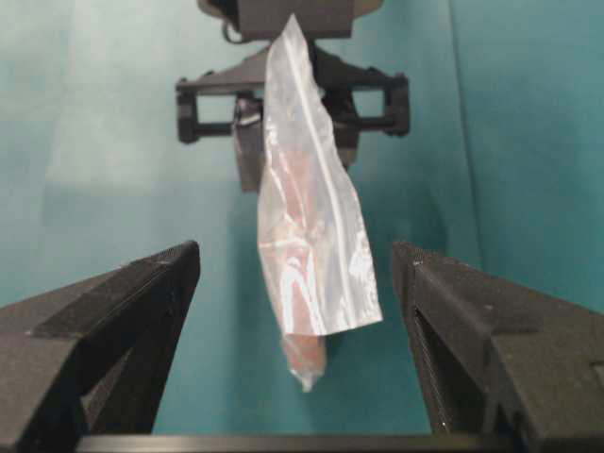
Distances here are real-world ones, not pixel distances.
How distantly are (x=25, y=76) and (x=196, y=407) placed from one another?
0.246m

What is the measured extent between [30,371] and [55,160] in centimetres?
33.4

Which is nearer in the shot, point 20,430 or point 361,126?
point 20,430

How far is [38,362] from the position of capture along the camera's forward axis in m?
0.079

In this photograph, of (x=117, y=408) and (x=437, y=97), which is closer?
(x=117, y=408)

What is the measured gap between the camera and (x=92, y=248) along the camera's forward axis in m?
0.362

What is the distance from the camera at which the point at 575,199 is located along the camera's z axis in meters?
0.379

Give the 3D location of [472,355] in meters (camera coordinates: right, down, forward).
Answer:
(0.026, 0.018, 0.093)

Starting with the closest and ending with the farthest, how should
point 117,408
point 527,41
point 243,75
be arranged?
1. point 117,408
2. point 243,75
3. point 527,41

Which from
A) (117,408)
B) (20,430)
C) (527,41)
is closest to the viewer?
(20,430)

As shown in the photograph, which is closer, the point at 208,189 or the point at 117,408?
the point at 117,408

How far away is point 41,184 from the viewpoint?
0.378 meters

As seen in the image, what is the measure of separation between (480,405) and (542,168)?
0.307 metres

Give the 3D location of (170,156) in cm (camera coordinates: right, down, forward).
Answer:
(-8.0, -4.9, 38.3)

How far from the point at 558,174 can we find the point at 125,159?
27.1cm

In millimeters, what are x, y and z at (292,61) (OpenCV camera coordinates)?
(-3, -74, 260)

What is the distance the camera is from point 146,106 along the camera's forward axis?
39.5 cm

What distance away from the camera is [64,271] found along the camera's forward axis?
0.357 m

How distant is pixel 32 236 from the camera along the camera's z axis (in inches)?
14.40

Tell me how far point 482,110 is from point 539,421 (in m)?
0.363

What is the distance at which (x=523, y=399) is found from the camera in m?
0.073

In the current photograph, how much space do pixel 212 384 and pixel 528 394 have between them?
28.3cm

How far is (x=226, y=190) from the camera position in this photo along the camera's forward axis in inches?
14.79
